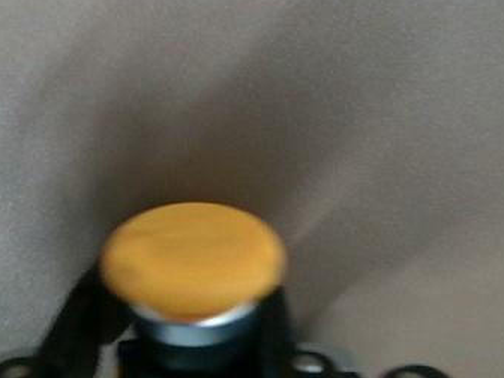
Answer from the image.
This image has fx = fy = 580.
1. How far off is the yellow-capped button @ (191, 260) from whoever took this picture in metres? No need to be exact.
0.13
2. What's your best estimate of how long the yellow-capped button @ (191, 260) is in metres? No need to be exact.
0.04
